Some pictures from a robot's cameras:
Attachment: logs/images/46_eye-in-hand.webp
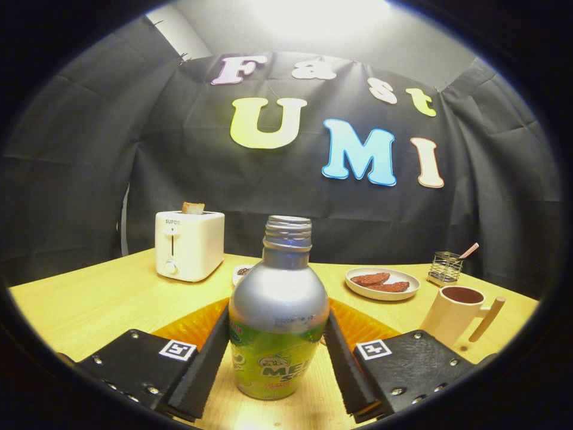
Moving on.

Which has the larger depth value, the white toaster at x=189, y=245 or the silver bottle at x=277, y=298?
white toaster
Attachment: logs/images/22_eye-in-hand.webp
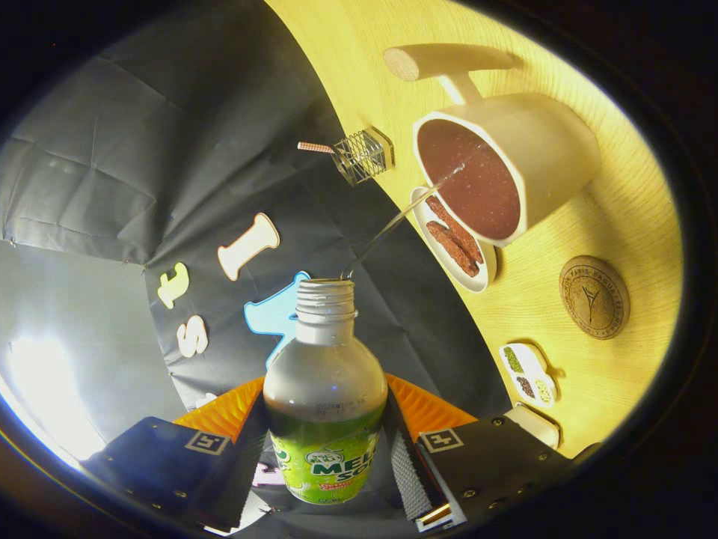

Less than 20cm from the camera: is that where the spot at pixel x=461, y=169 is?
Yes.
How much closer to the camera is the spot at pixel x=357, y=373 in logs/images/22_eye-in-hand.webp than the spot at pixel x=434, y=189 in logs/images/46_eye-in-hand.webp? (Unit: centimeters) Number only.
61.1
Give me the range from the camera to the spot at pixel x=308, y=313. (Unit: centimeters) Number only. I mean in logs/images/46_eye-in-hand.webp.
9.3
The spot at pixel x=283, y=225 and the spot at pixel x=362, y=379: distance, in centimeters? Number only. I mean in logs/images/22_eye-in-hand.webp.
75.8
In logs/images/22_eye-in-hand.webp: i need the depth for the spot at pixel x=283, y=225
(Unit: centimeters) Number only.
77.8
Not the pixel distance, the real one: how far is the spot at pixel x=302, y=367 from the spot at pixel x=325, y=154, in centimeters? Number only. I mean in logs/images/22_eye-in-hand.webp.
87.8
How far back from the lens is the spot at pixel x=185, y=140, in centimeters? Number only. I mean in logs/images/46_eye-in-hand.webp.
67.7
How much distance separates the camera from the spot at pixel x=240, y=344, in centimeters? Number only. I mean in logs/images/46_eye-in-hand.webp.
9.4
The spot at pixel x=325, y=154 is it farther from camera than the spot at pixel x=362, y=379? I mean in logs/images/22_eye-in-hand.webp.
Yes.
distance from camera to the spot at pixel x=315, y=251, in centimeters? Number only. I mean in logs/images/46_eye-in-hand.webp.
67.3
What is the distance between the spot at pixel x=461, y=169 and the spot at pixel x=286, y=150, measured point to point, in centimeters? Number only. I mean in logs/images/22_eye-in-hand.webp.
86.6
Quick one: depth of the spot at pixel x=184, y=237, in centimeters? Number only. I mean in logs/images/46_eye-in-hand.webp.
33.9
